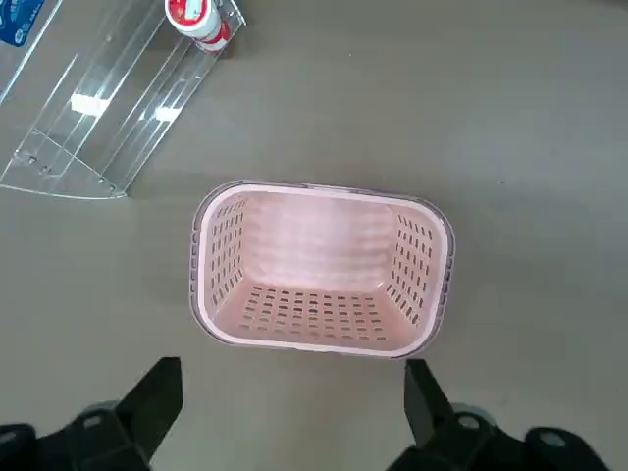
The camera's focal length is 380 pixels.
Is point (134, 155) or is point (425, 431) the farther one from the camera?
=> point (134, 155)
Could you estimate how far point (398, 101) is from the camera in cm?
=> roughly 56.7cm
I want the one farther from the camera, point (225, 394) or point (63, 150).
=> point (225, 394)
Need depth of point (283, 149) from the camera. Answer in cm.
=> roughly 57.9cm
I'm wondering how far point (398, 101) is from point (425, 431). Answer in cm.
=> roughly 53.5cm
